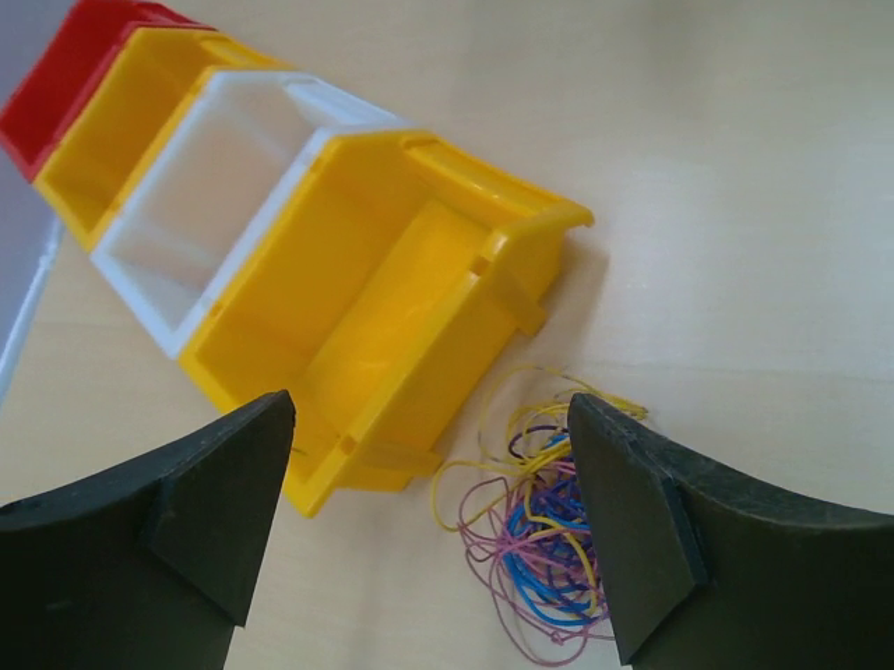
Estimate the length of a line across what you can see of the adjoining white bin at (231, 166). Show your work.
Real span ~ 17.9 cm
Edges: (117, 292), (326, 84)
Span in the image = sqrt((326 - 117)**2 + (292 - 84)**2) = 295 px
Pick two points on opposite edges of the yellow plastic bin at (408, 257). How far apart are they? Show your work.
Real span ~ 12.6 cm
Edges: (265, 235), (475, 383)
Span in the image = sqrt((475 - 265)**2 + (383 - 235)**2) = 257 px
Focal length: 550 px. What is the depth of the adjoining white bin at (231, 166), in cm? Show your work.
Depth = focal length * real span / span in the image = 550 * 17.9 / 295 = 33.4 cm
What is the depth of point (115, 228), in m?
0.328
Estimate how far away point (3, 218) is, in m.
0.500
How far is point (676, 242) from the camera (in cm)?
26.2
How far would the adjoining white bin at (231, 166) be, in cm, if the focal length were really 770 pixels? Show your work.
Depth = focal length * real span / span in the image = 770 * 17.9 / 295 = 46.7 cm
